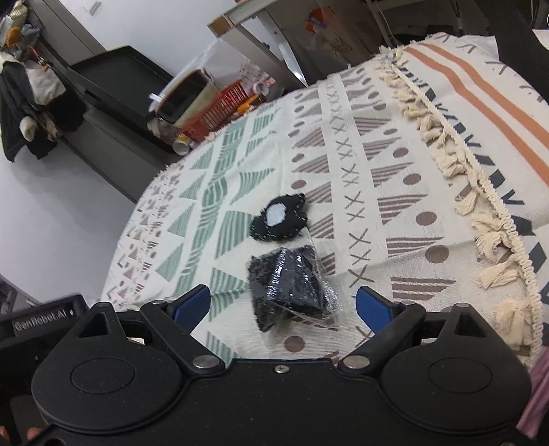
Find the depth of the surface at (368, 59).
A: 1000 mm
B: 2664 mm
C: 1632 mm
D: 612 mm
D
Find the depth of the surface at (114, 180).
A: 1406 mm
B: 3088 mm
A
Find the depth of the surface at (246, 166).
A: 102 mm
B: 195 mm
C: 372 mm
C
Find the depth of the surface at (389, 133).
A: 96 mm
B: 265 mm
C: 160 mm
B
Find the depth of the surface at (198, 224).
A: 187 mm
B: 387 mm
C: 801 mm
B
